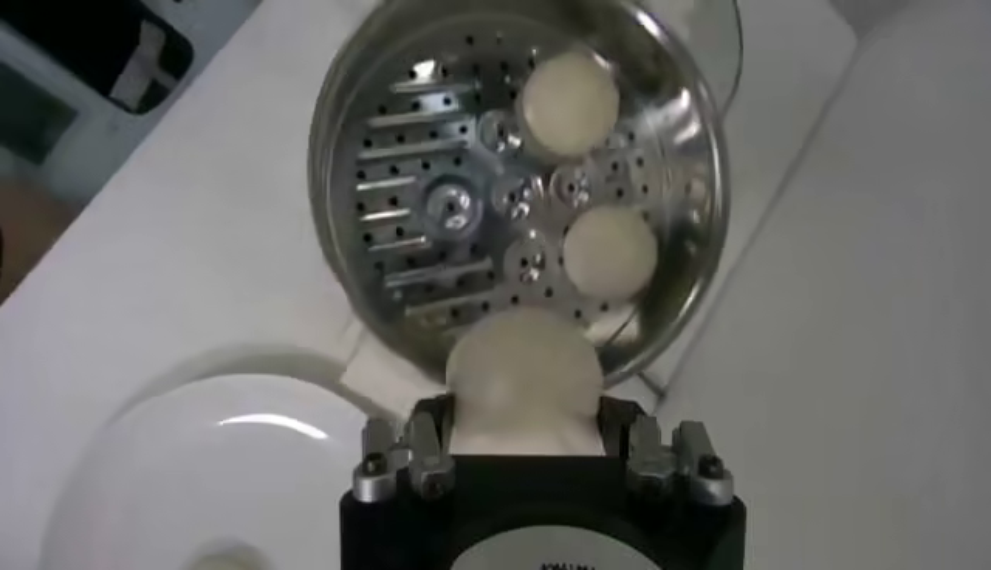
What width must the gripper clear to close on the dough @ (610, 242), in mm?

Probably around 72 millimetres.

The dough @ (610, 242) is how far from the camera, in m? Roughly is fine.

About 0.39 metres.

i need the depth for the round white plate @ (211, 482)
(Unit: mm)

Its depth is about 474 millimetres.

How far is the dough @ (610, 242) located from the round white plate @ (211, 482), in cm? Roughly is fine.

Best guess: 43 centimetres.

